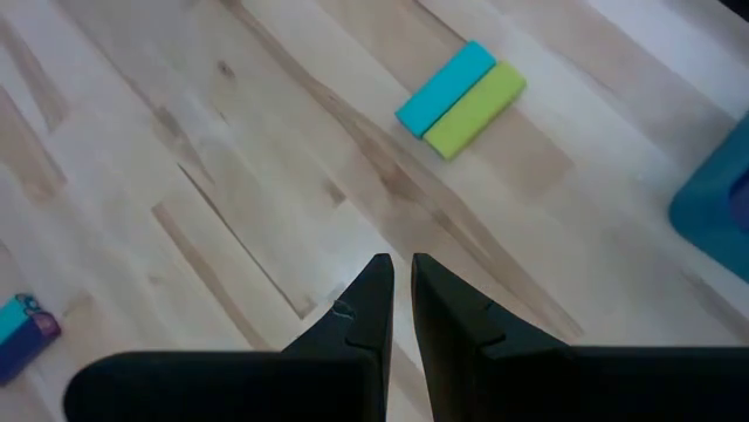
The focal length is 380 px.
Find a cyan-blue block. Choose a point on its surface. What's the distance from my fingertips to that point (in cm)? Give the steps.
Where the fingertips would meet: pixel (409, 272), depth ≈ 10.9 cm
Cyan-blue block: pixel (433, 100), depth ≈ 26.8 cm
Ahead = object depth - fingertip depth = 26.8 - 10.9 = 15.9 cm
Right of the fingertips ≈ 3.2 cm
Down from the fingertips ≈ -9.4 cm
Total distance = √(ahead² + right² + down²) = √(15.9² + 3.2² + (-9.4)²) = 18.7 cm
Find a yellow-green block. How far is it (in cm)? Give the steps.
Pixel: (500, 86)
Edge pixels: (435, 149), (516, 70)
Span in the image = √((516 - 435)² + (149 - 70)²) = 113 px
Actual span ≈ 7.6 cm
Distance from the camera = focal length × actual span / span in the image = 380 × 7.6 / 113 = 25.6 cm
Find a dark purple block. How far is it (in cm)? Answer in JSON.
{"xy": [38, 333], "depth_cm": 31.3}
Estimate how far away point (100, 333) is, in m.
0.317
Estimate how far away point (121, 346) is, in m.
0.312
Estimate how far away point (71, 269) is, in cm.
32.9
